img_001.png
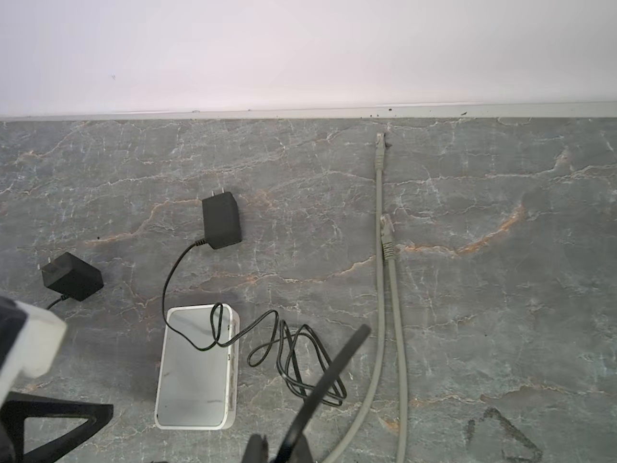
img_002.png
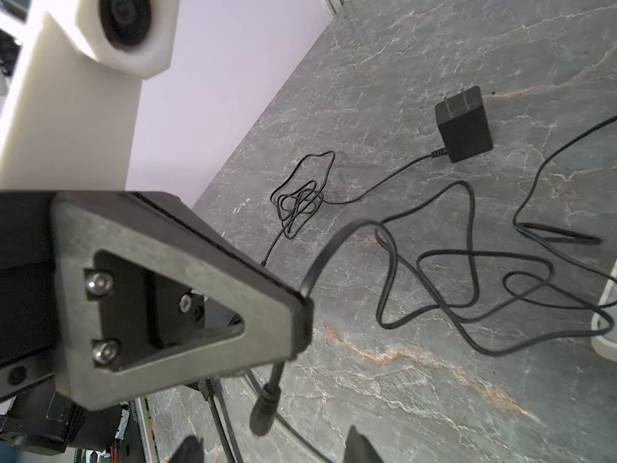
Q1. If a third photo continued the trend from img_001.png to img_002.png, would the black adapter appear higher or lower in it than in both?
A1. Higher

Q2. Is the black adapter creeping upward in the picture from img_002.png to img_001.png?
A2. No

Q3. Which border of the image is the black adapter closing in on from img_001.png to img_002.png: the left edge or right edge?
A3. Right edge

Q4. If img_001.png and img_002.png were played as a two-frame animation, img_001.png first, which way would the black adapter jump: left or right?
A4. Right

